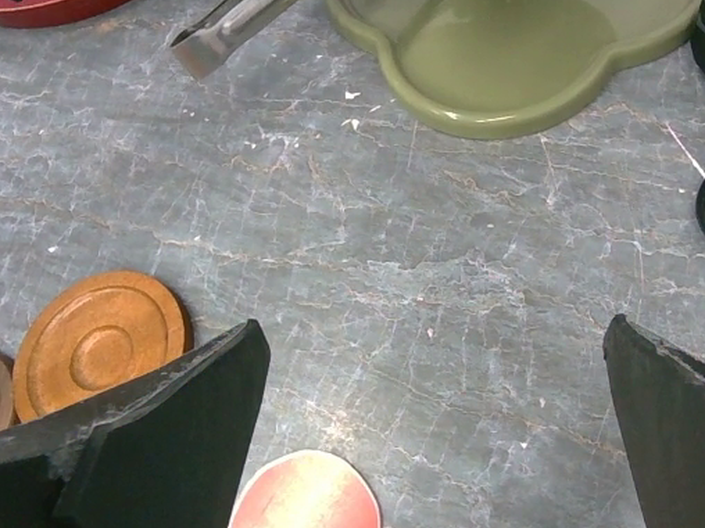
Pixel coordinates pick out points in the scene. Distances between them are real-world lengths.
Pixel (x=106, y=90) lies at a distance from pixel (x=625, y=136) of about 38.2 cm.
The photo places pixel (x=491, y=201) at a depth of 36.0 cm.
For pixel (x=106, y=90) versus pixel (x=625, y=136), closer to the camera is pixel (x=625, y=136).
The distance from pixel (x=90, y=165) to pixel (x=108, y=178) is 2.1 cm.
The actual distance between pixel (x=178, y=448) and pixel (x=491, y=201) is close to 28.8 cm.
